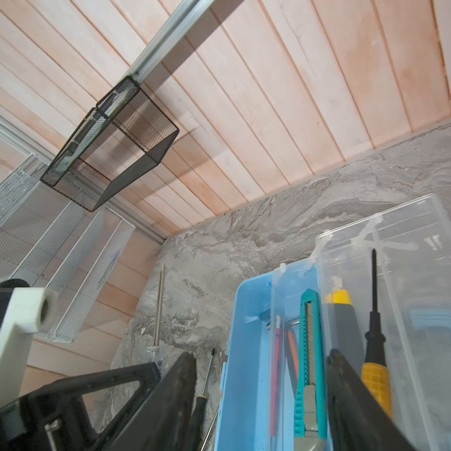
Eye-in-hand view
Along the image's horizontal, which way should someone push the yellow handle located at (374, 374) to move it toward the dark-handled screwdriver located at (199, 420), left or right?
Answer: left
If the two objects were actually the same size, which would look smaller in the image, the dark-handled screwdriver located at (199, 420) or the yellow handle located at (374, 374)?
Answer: the dark-handled screwdriver
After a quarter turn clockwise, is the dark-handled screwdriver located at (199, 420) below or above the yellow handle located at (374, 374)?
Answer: above
